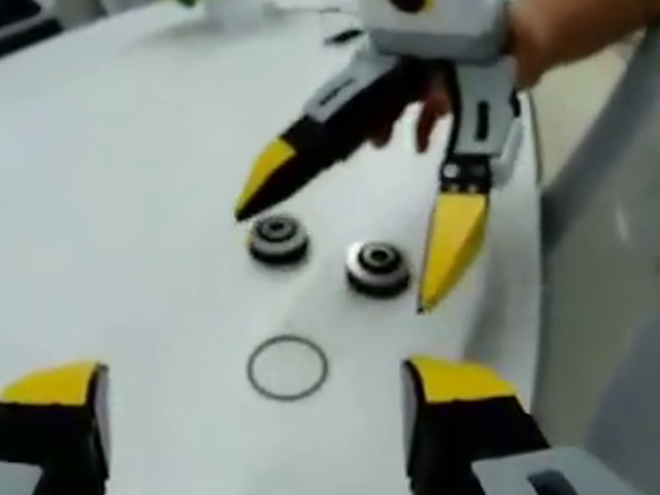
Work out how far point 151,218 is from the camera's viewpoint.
about 34 cm
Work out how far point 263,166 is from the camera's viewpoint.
about 23 cm
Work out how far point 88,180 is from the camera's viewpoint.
about 38 cm
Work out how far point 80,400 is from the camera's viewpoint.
about 8 cm
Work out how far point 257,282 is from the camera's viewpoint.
about 29 cm
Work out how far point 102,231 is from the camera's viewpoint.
about 32 cm
